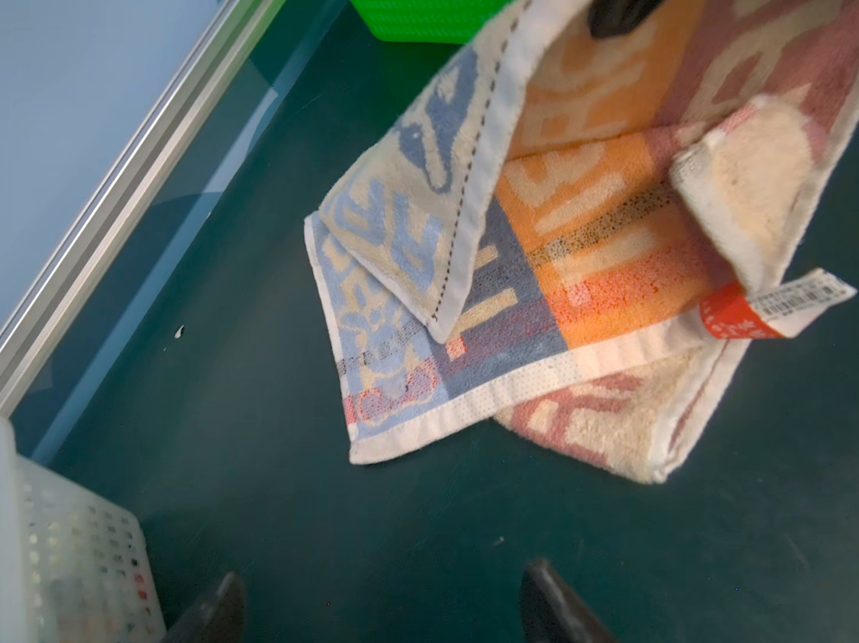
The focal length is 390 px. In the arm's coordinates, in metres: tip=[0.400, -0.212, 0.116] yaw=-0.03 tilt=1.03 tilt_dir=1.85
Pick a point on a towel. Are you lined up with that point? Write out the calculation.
Towel: at (552, 246)
Where the gripper would land if lowered vertically: (479, 577)
Gap right in the image ≈ 0.060 m
Gap up in the image ≈ 0.135 m
Image right, in the arm's axes = (cos(yaw), sin(yaw)) = (cos(-0.03), sin(-0.03)) = (1.000, -0.030)
Image up, in the arm's axes = (-sin(yaw), cos(yaw)) = (0.030, 1.000)
Move = gap right × image right + gap up × image up = 0.060 × (1.000, -0.030) + 0.135 × (0.030, 1.000) = (0.064, 0.133) m
Goal = tip + move = (0.400, -0.212) + (0.064, 0.133) = (0.464, -0.079) m
Distance to move = √(0.064² + 0.133²) = 0.148 m
Lined up (within 0.02 m)? 0.148 ≥ 0.02, so no
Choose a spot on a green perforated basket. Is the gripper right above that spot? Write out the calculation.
Green perforated basket: at (415, 6)
Where the gripper would land if lowered vertically: (479, 577)
Gap right in the image ≈ 0.012 m (as if seen from straight overhead; perspective puts the point's pixel left of the landing spot)
Gap up in the image ≈ 0.347 m
Image right, in the arm's axes = (cos(yaw), sin(yaw)) = (cos(-0.03), sin(-0.03)) = (1.000, -0.030)
Image up, in the arm's axes = (-sin(yaw), cos(yaw)) = (0.030, 1.000)
Move = gap right × image right + gap up × image up = 0.012 × (1.000, -0.030) + 0.347 × (0.030, 1.000) = (0.022, 0.347) m
Goal = tip + move = (0.400, -0.212) + (0.022, 0.347) = (0.422, 0.135) m
Distance to move = √(0.022² + 0.347²) = 0.348 m
Lined up (within 0.02 m)? 0.348 ≥ 0.02, so no
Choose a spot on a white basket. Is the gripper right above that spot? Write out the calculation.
White basket: at (80, 619)
Where the gripper would land if lowered vertically: (479, 577)
Gap right in the image ≈ -0.179 m
Gap up in the image ≈ -0.015 m
Image right, in the arm's axes = (cos(yaw), sin(yaw)) = (cos(-0.03), sin(-0.03)) = (1.000, -0.030)
Image up, in the arm's axes = (-sin(yaw), cos(yaw)) = (0.030, 1.000)
Move = gap right × image right + gap up × image up = -0.179 × (1.000, -0.030) + (-0.015) × (0.030, 1.000) = (-0.179, -0.010) m
Goal = tip + move = (0.400, -0.212) + (-0.179, -0.010) = (0.221, -0.222) m
Distance to move = √((-0.179)² + (-0.010)²) = 0.179 m
Lined up (within 0.02 m)? 0.179 ≥ 0.02, so no
